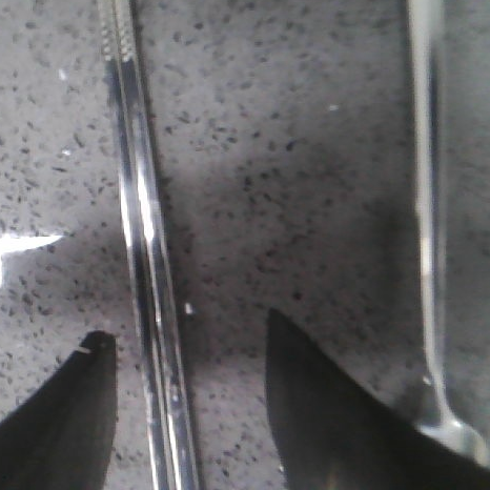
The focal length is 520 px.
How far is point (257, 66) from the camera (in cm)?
13.3
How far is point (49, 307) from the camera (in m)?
0.143
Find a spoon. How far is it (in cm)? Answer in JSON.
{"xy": [437, 422], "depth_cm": 15.3}
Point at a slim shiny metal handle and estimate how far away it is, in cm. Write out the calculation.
Position in the image: (169, 427)
Endpoints: (126, 240), (164, 235)
Span in pixels = √((164 - 126)² + (240 - 235)²) = 38 px
Physical span ≈ 1.1 cm
Depth = focal length × physical span / span in pixels = 520 × 1.1 / 38 = 15.1 cm
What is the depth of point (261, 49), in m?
0.132
